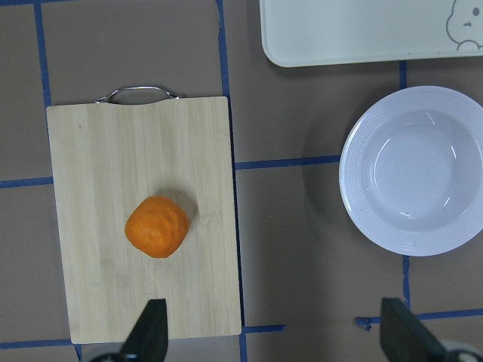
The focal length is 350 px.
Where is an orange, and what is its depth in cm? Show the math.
Position in the image: (157, 225)
Endpoints: (141, 250), (174, 202)
Size in pixels = √((174 - 141)² + (250 - 202)²) = 58 px
Physical size ≈ 7.1 cm
Distance = focal length × physical size / size in pixels = 350 × 7.1 / 58 = 42.8 cm
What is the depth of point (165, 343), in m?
0.146
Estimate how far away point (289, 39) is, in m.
0.461
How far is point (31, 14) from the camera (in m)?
0.457
